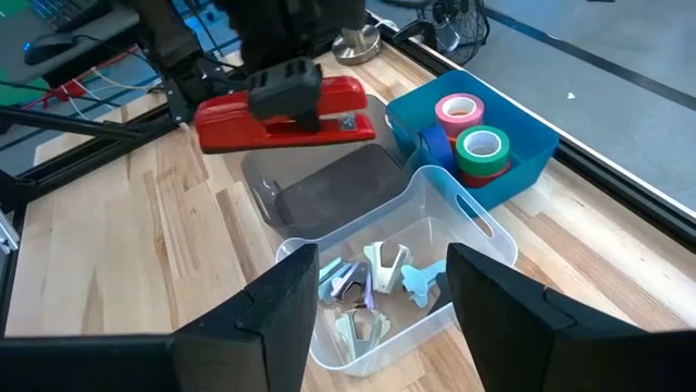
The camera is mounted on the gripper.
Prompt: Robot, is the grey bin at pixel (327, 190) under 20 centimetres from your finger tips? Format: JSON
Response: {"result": false}

